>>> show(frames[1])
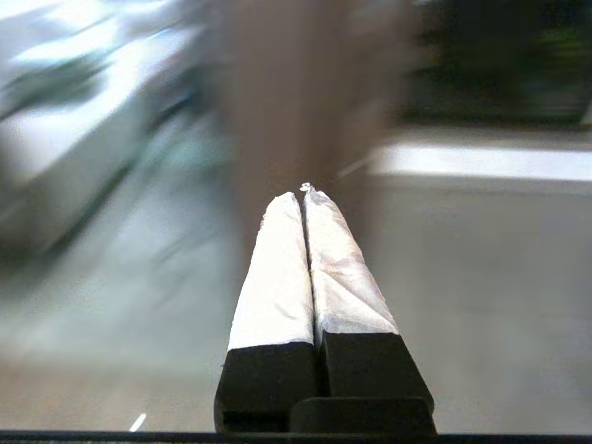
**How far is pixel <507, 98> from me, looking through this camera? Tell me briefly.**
That's 2.17 m.

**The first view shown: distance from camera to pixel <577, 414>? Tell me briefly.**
1.24 m from the camera.

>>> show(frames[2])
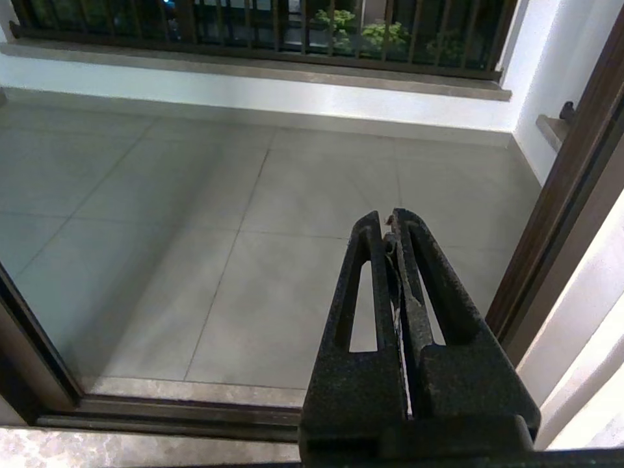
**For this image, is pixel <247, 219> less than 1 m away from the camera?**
no

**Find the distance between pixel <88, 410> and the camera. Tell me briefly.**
Pixel <88, 410> sits about 1.07 m away.

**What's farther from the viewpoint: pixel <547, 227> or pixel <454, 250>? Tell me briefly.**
Pixel <454, 250> sits farther back.

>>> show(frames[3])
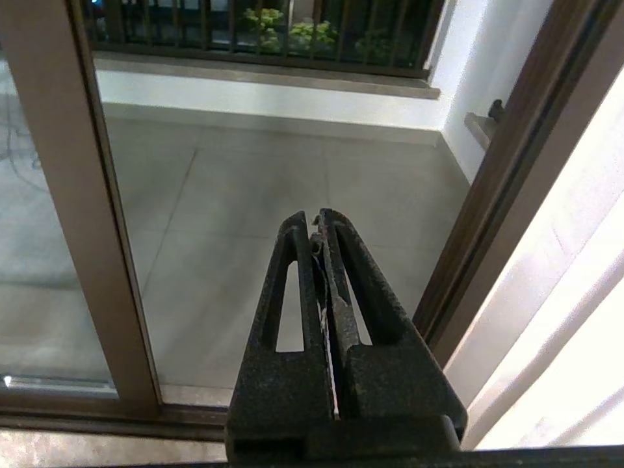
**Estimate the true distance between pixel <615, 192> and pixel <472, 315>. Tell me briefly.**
roughly 0.34 m

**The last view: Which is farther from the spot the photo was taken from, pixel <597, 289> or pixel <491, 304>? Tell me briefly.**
Pixel <491, 304> is further.

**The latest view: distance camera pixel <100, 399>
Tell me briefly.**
0.95 m or so.

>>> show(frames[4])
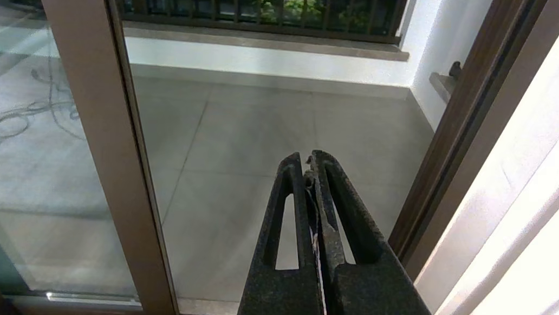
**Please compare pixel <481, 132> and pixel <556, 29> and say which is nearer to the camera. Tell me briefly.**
Pixel <556, 29> is closest.

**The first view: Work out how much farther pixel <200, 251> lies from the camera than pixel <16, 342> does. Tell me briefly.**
The gap is 0.34 m.

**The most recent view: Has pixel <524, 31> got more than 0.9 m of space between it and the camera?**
no

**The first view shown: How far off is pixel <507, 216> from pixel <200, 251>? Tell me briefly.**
Around 1.39 m, point to point.

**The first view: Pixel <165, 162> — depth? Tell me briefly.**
It's about 2.11 m away.

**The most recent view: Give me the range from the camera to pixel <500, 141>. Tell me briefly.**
It's 0.52 m away.

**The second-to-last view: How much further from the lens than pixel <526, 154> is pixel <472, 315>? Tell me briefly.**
Pixel <472, 315> sits 0.18 m further back.

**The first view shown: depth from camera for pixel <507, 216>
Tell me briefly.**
About 1.90 m from the camera.

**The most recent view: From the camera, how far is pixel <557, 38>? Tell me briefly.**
It's 0.42 m away.

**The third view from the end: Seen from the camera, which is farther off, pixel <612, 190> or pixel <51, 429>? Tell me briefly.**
That's pixel <51, 429>.

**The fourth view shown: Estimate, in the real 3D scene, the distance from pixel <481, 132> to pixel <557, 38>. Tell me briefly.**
About 0.15 m apart.

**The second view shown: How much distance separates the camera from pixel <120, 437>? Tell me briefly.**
It's about 1.04 m away.

